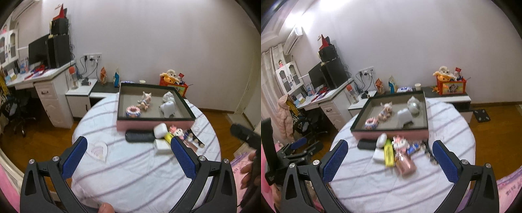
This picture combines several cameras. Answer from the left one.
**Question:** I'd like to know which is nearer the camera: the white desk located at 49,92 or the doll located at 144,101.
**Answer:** Going with the doll.

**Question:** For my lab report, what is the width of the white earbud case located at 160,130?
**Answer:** Approximately 4.2 centimetres.

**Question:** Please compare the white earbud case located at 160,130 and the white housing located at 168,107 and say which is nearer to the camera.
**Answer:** The white earbud case sits closer.

